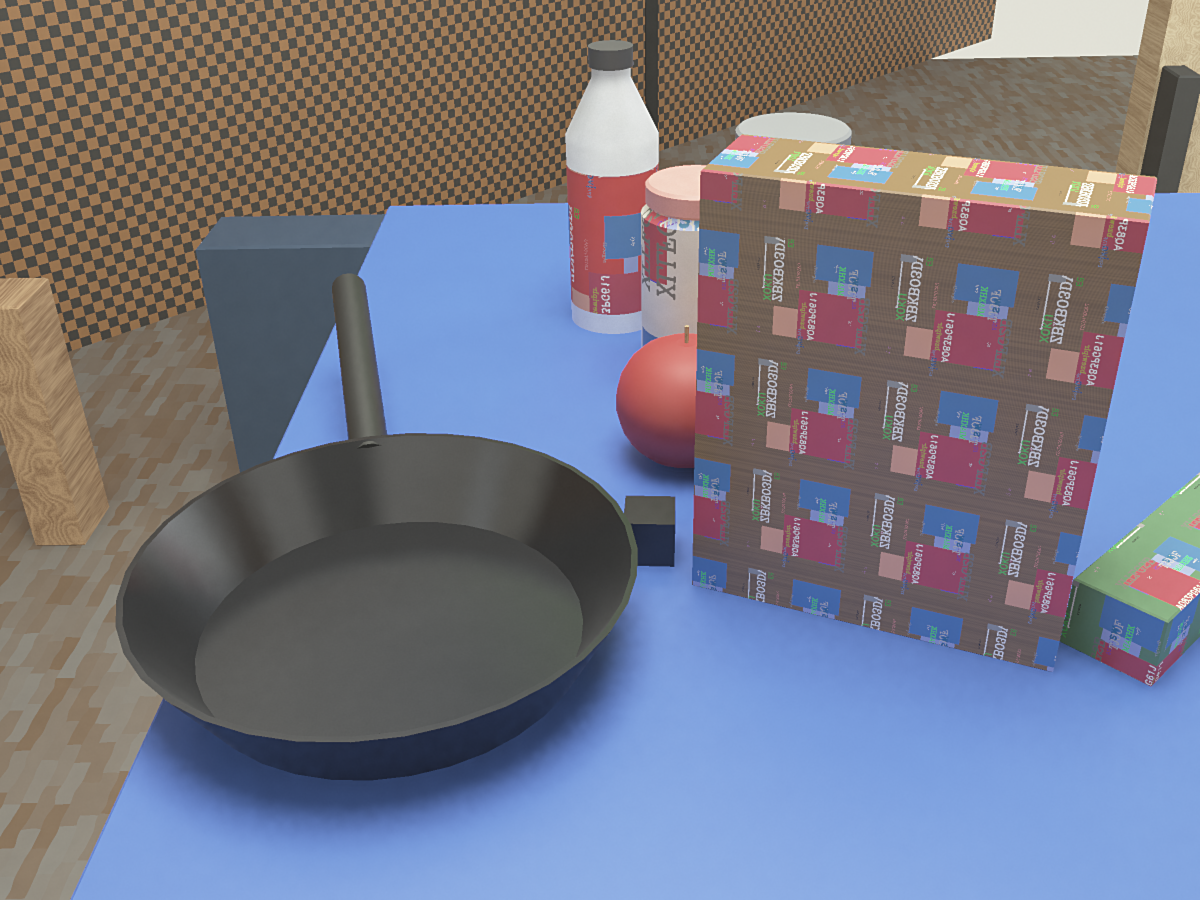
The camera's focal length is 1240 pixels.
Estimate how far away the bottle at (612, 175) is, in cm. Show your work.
Actual span ≈ 20.0 cm
Edge pixels: (612, 40), (612, 333)
Apparent span = 333 - 40 = 293 px
Distance from the camera = focal length · actual span / apparent span = 1240 · 20.0 / 293 = 84.6 cm
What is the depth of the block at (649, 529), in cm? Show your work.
Actual span ≈ 3.6 cm
Edge pixels: (648, 565), (650, 496)
Apparent span = √((650 - 648)² + (565 - 496)²) = 69 px
Distance from the camera = focal length · actual span / apparent span = 1240 · 3.6 / 69 = 64.7 cm
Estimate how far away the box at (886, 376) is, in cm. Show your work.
Actual span ≈ 22.4 cm
Edge pixels: (834, 618), (934, 154)
Apparent span = √((934 - 834)² + (618 - 154)²) = 475 px
Distance from the camera = focal length · actual span / apparent span = 1240 · 22.4 / 475 = 58.5 cm
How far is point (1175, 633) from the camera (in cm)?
55.9
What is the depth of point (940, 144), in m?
4.034
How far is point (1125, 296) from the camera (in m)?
0.478
